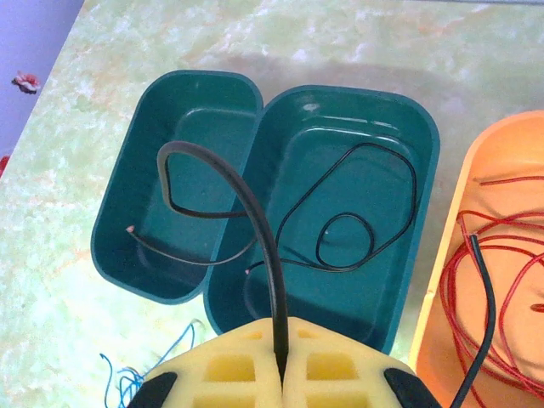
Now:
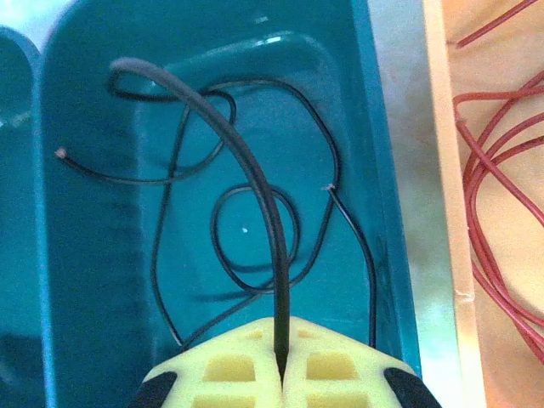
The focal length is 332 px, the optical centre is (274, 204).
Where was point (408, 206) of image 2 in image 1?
[422, 255]
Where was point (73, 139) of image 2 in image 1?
[260, 150]
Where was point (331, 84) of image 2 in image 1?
[406, 175]
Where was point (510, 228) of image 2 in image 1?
[470, 286]
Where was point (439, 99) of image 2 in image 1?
[452, 210]
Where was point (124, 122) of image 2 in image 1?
[281, 146]
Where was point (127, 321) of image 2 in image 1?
[243, 255]
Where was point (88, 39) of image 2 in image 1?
[290, 104]
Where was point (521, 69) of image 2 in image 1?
[507, 209]
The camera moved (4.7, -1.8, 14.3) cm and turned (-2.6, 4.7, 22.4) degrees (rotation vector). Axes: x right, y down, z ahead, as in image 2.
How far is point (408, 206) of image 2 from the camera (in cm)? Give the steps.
In image 1: (422, 255)
Lens distortion: small
With the camera's turn undone = (422, 255) rotated by (2.6, -4.7, -22.4) degrees = (396, 186)
Shift in y = 186 - 206 = -20 px
Pixels from centre = 186 - 204 = -18 px
Depth = (focal length * move down - pixels from centre * move ahead) / shift = (332 * (-1.8) - (-18) * 14.3) / (-20) = (-597.6 - (-257.4)) / (-20) = -340.2 / (-20) = 17.0 cm
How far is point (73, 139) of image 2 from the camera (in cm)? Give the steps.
In image 1: (260, 150)
Lens distortion: small
With the camera's turn undone = (260, 150) rotated by (2.6, -4.7, -22.4) degrees = (210, 149)
Shift in x = 210 - 73 = 137 px
Pixels from centre = 210 - 274 = -64 px
Depth = (focal length * move right - pixels from centre * move ahead) / shift = (332 * 4.7 - (-64) * 14.3) / 137 = (1560.4 - (-915.2)) / 137 = 2475.6 / 137 = 18.1 cm
